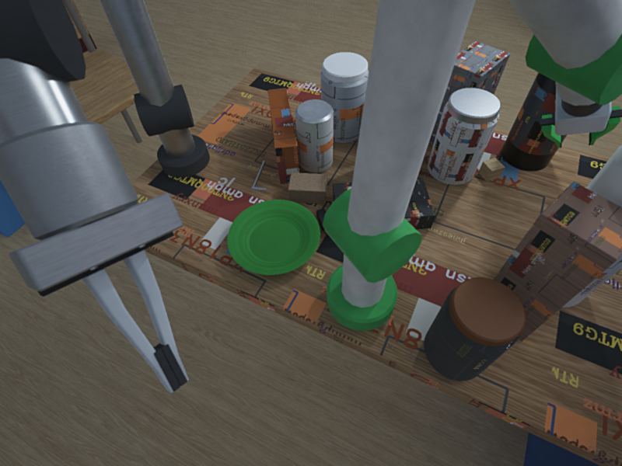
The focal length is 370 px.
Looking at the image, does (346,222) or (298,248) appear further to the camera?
(298,248)

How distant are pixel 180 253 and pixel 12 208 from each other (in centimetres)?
132.4

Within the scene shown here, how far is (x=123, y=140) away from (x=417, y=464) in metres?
1.858

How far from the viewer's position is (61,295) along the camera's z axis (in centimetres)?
135.9

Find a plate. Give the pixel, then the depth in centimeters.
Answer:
(274, 237), 62.8 centimeters

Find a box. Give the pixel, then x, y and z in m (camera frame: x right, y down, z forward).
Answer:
(283,134), at (-0.048, -0.172, 0.654)

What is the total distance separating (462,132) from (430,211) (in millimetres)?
134

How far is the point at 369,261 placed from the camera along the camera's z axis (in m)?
0.378

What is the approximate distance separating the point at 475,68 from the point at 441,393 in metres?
0.908

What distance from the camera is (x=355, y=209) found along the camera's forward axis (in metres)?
0.368

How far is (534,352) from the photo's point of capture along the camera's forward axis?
502 millimetres

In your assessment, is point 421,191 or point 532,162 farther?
point 532,162

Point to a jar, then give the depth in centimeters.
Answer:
(344,92), 66.8 centimeters

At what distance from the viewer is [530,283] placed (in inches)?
17.27

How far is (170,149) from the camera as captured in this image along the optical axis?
691 millimetres

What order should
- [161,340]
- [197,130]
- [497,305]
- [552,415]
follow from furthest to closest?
[197,130] > [552,415] > [497,305] > [161,340]

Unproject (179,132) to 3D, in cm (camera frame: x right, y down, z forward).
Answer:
(-23.6, -18.0, 66.7)

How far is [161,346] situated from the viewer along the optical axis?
0.293 metres

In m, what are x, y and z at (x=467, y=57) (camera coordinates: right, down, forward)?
(0.269, -0.302, 0.640)

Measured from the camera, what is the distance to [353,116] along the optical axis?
2.334 ft
